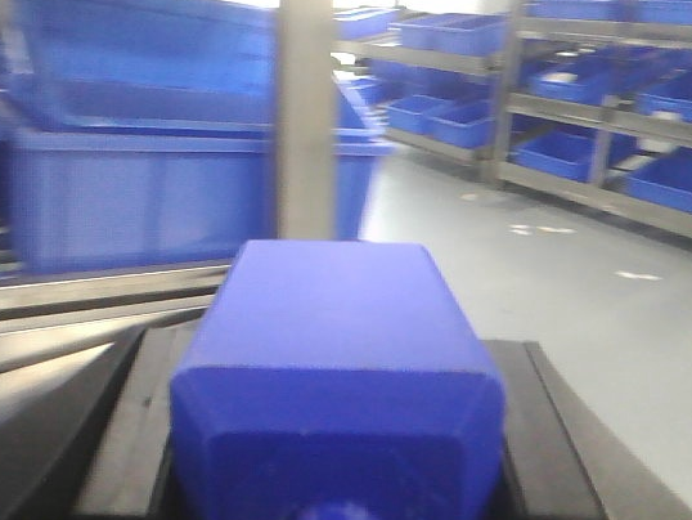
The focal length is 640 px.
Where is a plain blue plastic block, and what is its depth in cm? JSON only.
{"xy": [337, 407], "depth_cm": 7.4}
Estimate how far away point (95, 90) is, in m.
0.79
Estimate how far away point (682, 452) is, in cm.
184.0
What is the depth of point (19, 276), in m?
0.67
